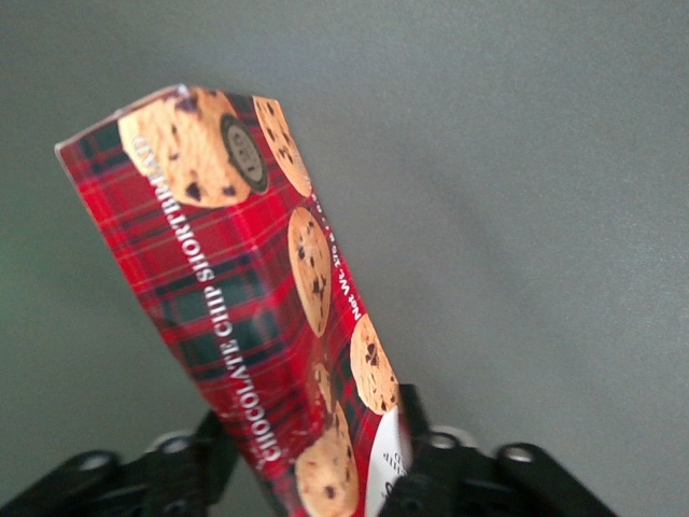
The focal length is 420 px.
- For the fingers to point straight at the box at 233,280, how much horizontal and vertical travel is needed? In meters, please. A rough figure will do.
- Just 0.01 meters left and 0.06 meters up.
- how far away is the box at 233,280 from the camera in this shot
In meters, please. A rough figure will do.
- Maybe 0.09 meters.
